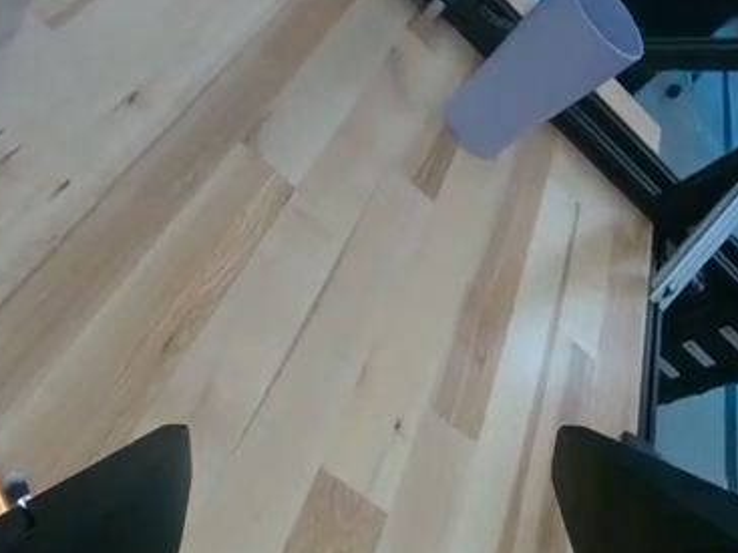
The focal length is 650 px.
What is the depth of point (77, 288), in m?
0.30
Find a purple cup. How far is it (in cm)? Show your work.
Pixel: (572, 45)
Opposite edges: (507, 39), (572, 104)
Size in the image = √((572 − 507)² + (104 − 39)²) = 92 px
Real size ≈ 6.7 cm
Distance from the camera = focal length × real size ÷ size in the image = 650 × 6.7 ÷ 92 = 47.3 cm
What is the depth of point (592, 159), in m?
0.64
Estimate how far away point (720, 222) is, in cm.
59.0
